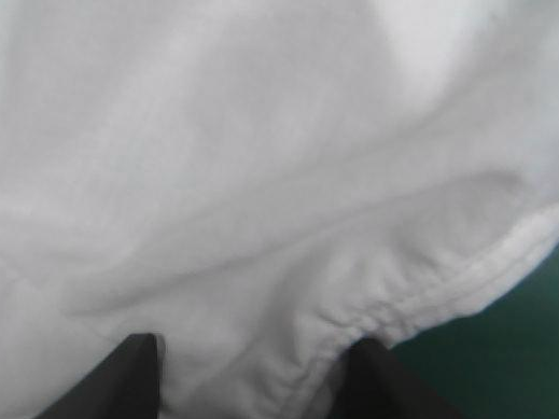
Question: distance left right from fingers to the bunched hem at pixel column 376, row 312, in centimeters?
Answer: Relative to the jaws, the side-to-side position of the bunched hem at pixel column 376, row 312 is 2.5 cm to the right.

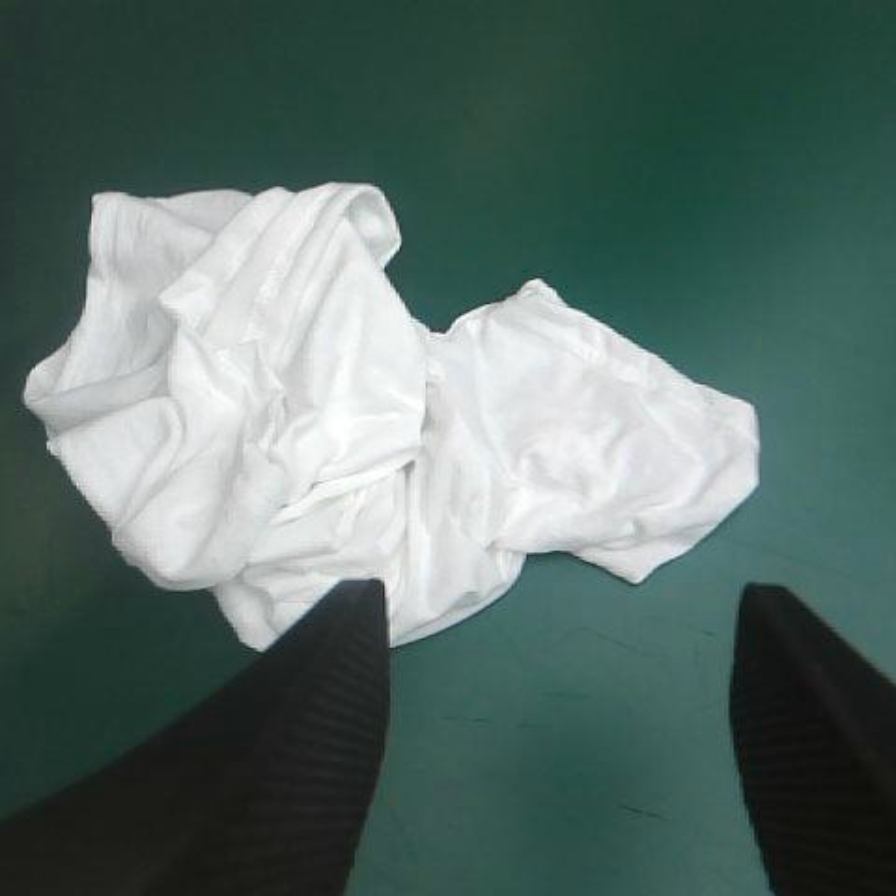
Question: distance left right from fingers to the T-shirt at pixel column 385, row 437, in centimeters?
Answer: Relative to the jaws, the side-to-side position of the T-shirt at pixel column 385, row 437 is 7.7 cm to the left.

